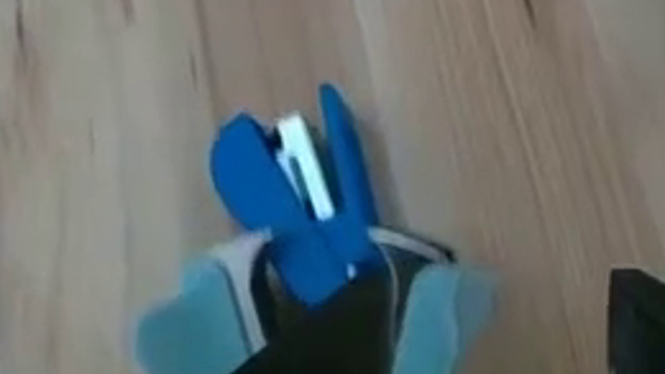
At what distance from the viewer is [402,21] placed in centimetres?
16.4

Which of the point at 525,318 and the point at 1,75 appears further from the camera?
the point at 1,75

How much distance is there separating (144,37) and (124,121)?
0.019m

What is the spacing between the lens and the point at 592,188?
14.5 centimetres

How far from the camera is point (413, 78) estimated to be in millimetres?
161

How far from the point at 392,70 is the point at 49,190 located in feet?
0.254

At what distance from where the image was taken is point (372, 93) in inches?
6.42

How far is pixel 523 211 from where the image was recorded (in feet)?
0.485

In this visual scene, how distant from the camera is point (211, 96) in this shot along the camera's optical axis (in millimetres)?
175

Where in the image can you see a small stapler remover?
(297, 267)

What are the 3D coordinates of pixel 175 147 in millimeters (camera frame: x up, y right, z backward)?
(8, -32, -175)

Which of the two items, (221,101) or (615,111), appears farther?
(221,101)

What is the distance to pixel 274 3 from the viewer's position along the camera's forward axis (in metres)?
0.175

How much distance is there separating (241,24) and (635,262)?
3.67 inches

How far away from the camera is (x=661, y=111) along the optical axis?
0.471 ft

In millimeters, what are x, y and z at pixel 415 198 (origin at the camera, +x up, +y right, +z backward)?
(-2, 16, -155)

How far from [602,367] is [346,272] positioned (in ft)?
0.152
